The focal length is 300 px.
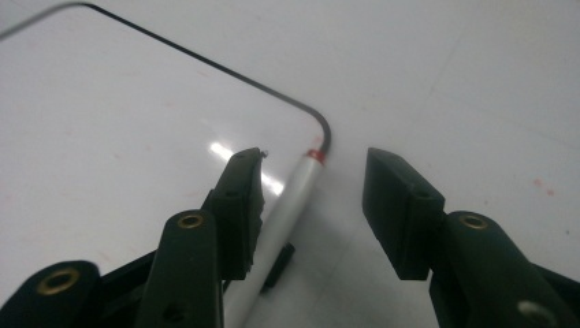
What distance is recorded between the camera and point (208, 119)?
0.484ft

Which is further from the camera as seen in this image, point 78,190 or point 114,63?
point 114,63

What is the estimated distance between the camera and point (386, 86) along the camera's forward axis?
6.59 inches

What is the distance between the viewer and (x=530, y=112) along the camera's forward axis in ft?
0.521

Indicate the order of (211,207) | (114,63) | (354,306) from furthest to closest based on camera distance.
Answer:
(114,63)
(354,306)
(211,207)

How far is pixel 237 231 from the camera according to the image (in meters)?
0.071

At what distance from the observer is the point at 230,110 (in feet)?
0.495

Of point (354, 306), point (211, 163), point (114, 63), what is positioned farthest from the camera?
point (114, 63)

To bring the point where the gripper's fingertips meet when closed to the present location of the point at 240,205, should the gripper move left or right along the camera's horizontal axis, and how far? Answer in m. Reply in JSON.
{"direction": "left", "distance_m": 0.020}

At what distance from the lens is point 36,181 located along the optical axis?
0.128 m

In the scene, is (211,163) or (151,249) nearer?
(151,249)

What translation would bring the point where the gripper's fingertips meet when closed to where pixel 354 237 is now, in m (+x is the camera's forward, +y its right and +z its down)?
(0.009, 0.018, 0.024)

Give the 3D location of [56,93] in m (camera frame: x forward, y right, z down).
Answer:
(0.155, -0.123, -0.037)

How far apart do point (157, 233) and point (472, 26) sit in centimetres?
22.7

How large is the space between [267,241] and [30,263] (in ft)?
0.290

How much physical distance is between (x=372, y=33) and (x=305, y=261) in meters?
0.152

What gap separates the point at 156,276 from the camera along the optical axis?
5.1 cm

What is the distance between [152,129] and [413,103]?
13.6cm

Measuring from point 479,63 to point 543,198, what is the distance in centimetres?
9.0

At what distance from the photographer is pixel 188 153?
0.137 m

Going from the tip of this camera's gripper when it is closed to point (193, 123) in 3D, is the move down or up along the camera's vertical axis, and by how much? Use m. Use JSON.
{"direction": "up", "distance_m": 0.026}

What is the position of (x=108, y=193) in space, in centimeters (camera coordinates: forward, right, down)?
(12.6, -7.7, 1.3)

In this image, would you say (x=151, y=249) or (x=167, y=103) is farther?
(x=167, y=103)

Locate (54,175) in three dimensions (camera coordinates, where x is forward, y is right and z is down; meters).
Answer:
(0.130, -0.103, 0.005)

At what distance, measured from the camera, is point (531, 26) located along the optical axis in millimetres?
199

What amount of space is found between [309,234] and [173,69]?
0.119 meters

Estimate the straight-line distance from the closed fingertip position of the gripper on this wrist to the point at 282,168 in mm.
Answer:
25
